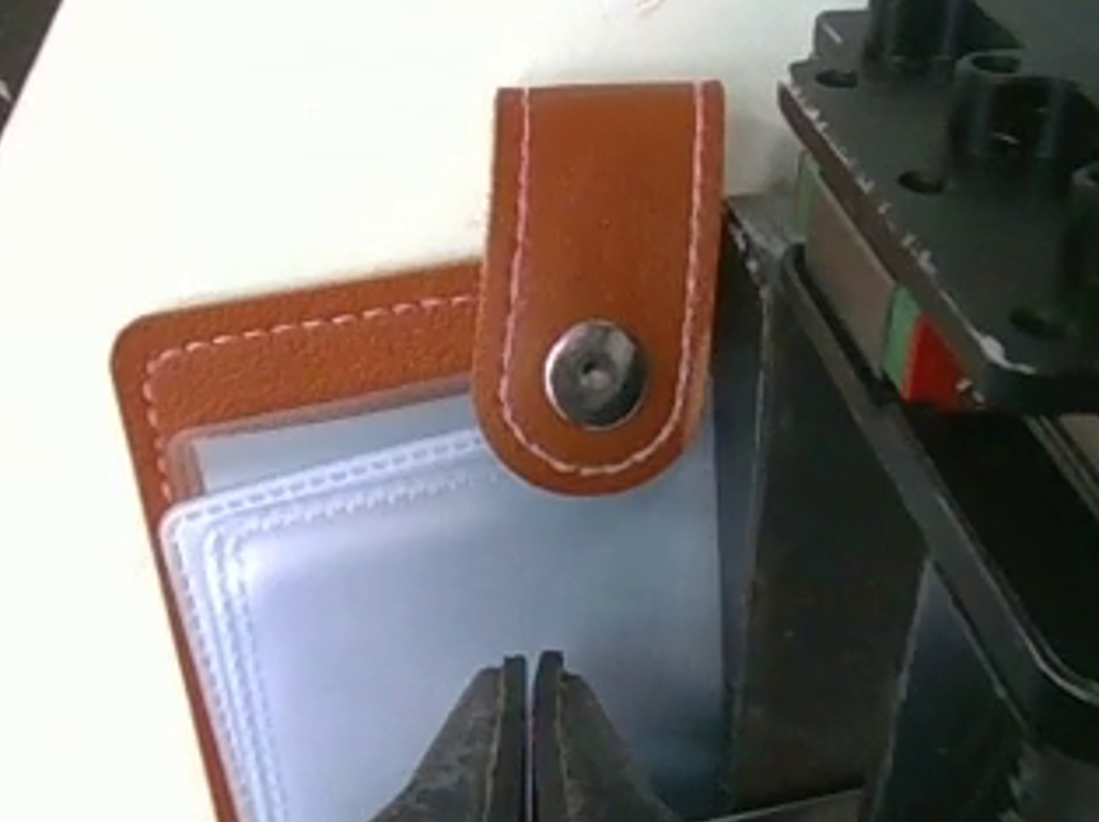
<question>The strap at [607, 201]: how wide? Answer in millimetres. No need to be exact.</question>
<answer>about 21 mm</answer>
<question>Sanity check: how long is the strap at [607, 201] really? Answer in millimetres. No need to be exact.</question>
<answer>about 37 mm</answer>
